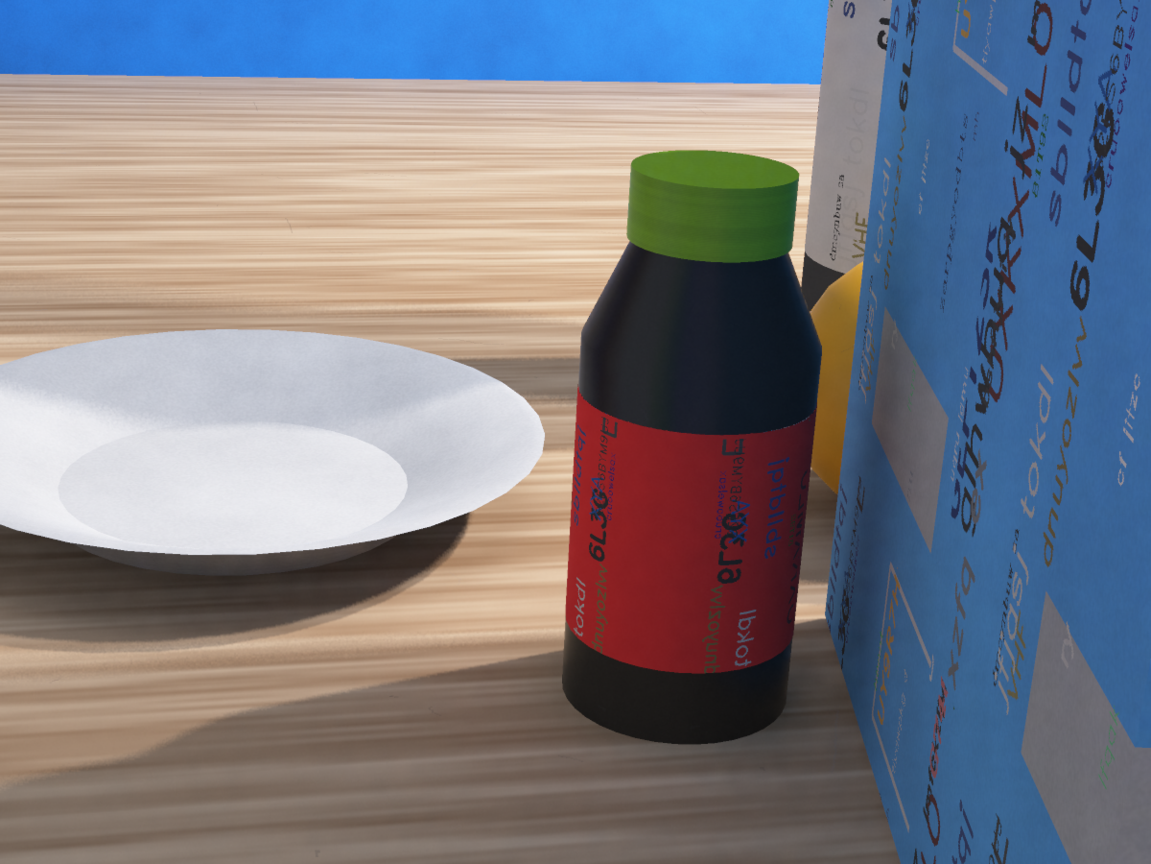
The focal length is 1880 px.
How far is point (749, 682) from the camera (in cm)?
35.1
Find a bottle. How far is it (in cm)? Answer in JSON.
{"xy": [692, 457], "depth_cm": 33.1}
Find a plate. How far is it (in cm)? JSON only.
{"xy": [250, 446], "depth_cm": 46.9}
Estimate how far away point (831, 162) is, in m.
0.511
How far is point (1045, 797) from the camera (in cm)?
23.4
